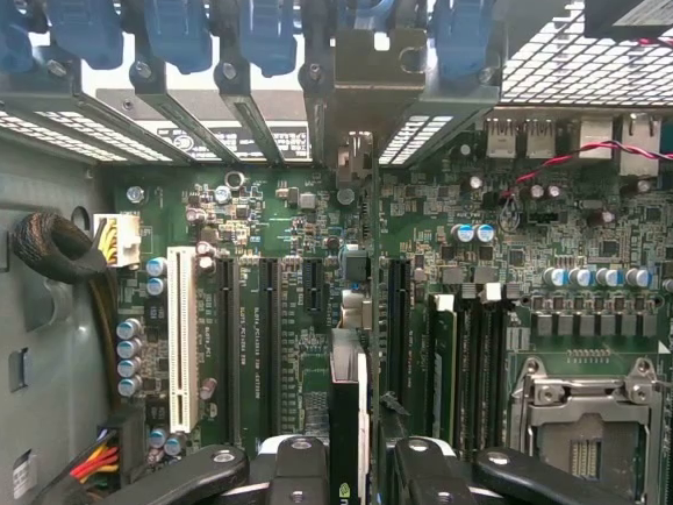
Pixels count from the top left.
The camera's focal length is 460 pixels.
The estimated depth of the green motherboard at (271, 225) from the camera is 219 mm.
As the crow flies, the green motherboard at (271, 225) to the gpu at (351, 424) is 120 mm.
Of the gpu at (351, 424) and the empty CPU socket at (586, 428), the one with the larger depth is the empty CPU socket.
The z-distance from the camera to pixel (665, 310) is 225 mm.
Given pixel (245, 382) and pixel (8, 70), the farther one from the lens is pixel (245, 382).
For pixel (62, 121) versus pixel (445, 267), the deeper object is pixel (445, 267).
The camera sees pixel (235, 200) at a depth of 218 mm.
In this image, the depth of pixel (280, 203) is roughly 219 mm.
